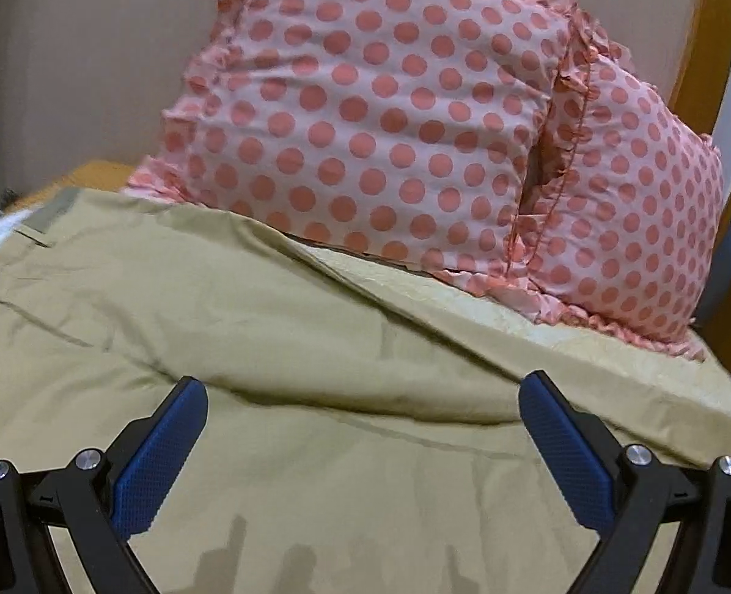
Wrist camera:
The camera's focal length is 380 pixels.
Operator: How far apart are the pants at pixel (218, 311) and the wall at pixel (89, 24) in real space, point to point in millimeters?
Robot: 541
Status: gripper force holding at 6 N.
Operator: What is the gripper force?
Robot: 6 N
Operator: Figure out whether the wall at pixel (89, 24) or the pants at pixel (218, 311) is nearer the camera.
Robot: pants
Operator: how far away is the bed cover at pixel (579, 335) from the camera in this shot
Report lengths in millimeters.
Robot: 434
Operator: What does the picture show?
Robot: Two gripper fingers with blue pads reach over a khaki cloth item, with ruffled pink polka-dot pillows behind it.
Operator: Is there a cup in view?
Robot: No, there isn't.
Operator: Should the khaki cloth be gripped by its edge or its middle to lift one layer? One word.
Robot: Edge
